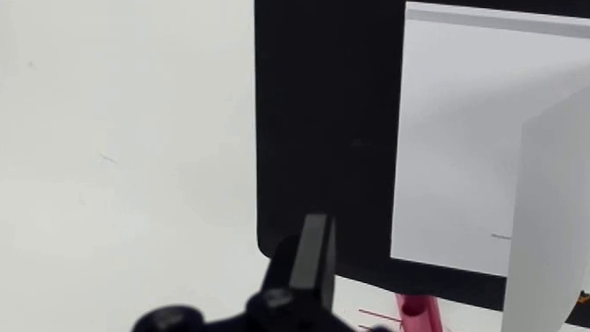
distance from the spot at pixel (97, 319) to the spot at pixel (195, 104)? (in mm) About 368 mm apart.
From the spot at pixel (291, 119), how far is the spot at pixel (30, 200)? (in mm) I get 343 mm.
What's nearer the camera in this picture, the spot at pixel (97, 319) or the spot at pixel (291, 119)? It looks like the spot at pixel (291, 119) is nearer.
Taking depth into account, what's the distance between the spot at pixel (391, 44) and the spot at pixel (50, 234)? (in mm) Somewhere around 475 mm.
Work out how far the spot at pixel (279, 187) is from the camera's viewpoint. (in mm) It's 603 mm away.
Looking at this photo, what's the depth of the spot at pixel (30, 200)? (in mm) Looks like 721 mm.
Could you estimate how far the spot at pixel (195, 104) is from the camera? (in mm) 584 mm, roughly.
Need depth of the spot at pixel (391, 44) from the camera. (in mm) Roughly 490 mm from the viewpoint.
